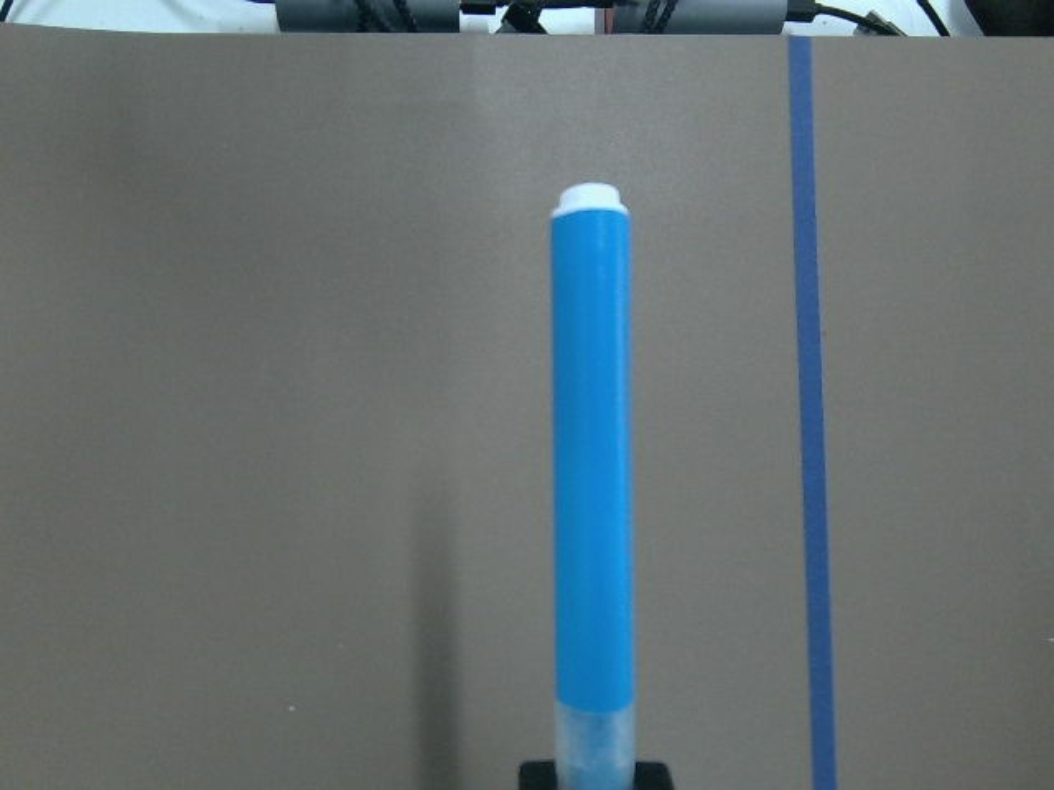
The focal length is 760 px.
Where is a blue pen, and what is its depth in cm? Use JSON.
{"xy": [590, 218], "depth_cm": 12.3}
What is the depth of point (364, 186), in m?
0.307
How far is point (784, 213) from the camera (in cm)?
32.1
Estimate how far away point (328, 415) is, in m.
0.300
